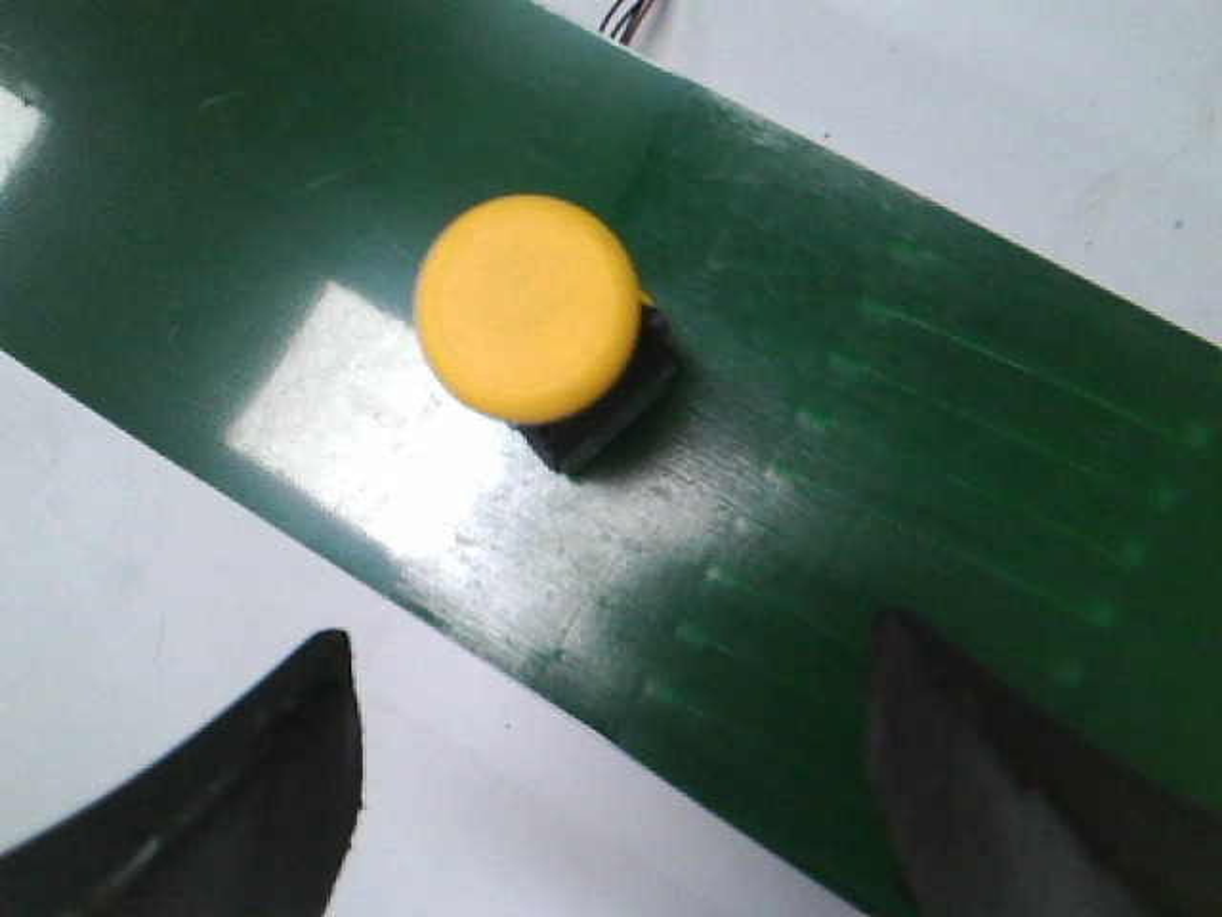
Estimate how far from the lens the yellow button is. Report lengths in inches.
=> 5.9
how wide would u say the yellow button is
Report lengths in inches.
=> 1.4
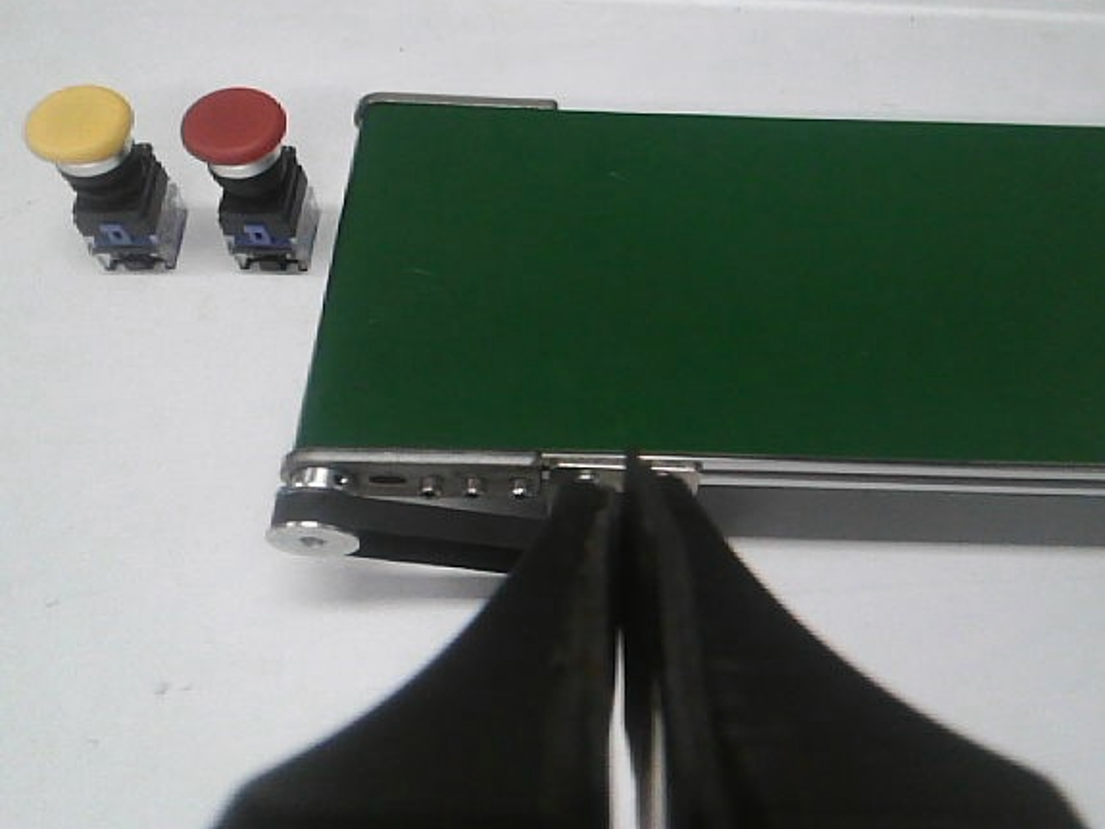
Estimate how far from the lens the red button at x=237, y=125 is. Report lengths in inches.
=> 14.2
how wide would u say the red button at x=237, y=125 is
Report lengths in inches.
=> 1.5
